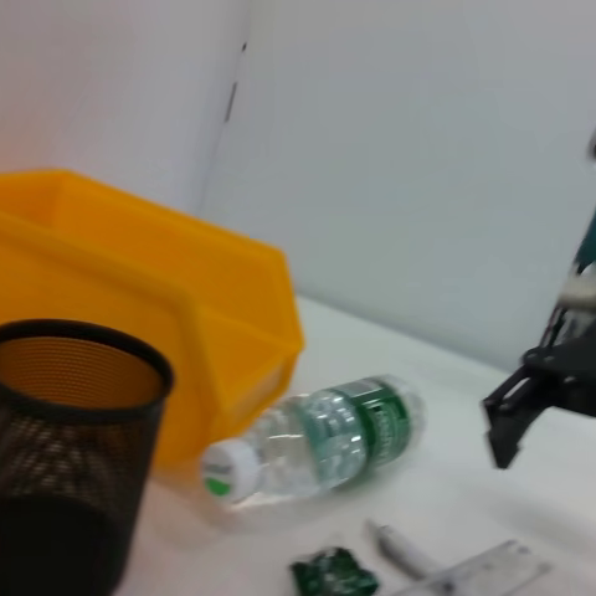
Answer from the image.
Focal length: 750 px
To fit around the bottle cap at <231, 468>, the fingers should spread 3.2 cm.
